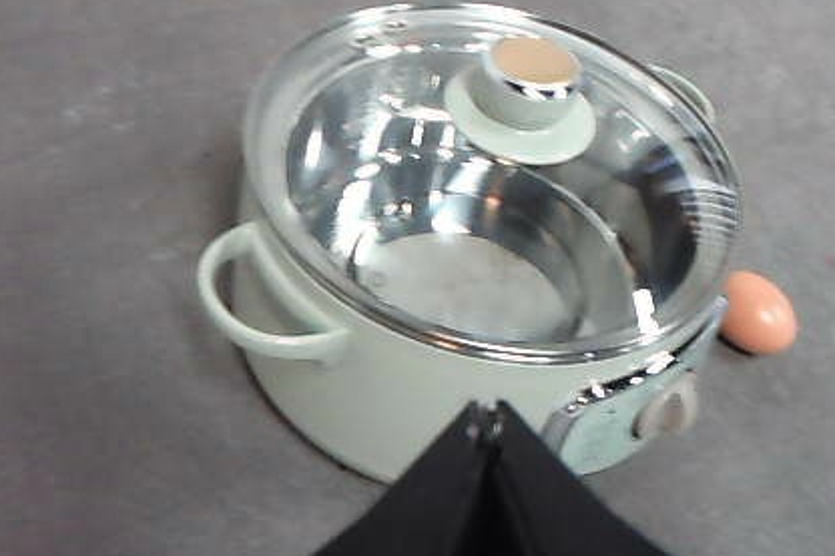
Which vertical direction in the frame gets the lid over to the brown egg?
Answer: Down
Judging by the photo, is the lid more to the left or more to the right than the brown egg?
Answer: Left
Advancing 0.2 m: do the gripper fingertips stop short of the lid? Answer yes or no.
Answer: Yes
